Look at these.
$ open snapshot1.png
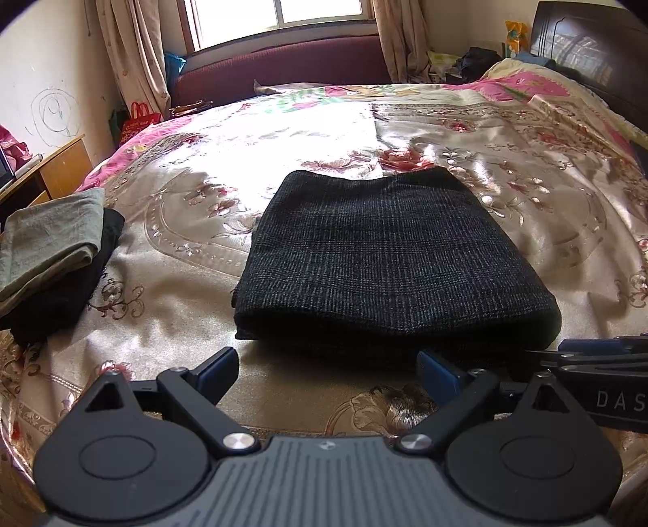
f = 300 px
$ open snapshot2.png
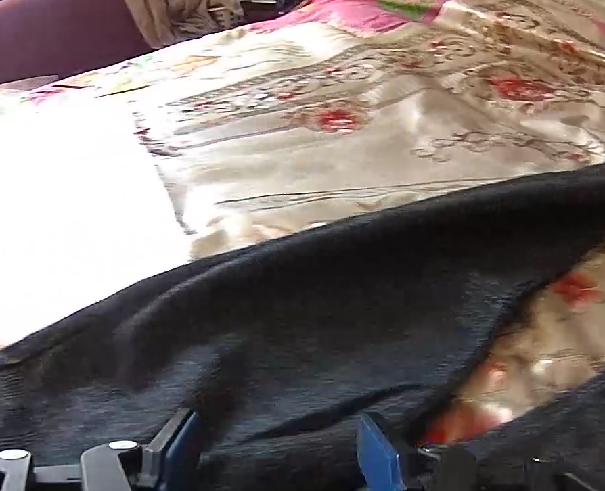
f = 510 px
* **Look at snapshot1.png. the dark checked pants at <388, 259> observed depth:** 8.3 inches
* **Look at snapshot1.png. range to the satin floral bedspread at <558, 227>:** 11.2 inches
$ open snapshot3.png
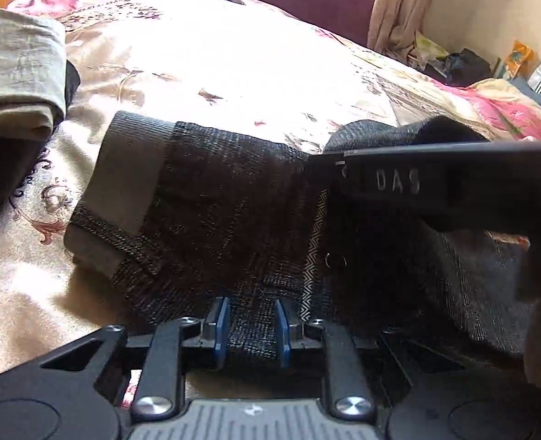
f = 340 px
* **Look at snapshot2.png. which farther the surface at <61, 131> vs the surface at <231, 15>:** The surface at <231, 15>
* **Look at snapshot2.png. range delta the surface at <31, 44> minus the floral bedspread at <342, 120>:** 43.0 inches
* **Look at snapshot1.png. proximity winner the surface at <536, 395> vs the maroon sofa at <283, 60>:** The surface at <536, 395>
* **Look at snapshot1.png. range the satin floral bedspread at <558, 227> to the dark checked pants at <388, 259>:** 10.0 inches
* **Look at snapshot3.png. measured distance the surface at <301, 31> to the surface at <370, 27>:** 49.1 inches
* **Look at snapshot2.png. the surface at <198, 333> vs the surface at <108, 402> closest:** The surface at <108, 402>
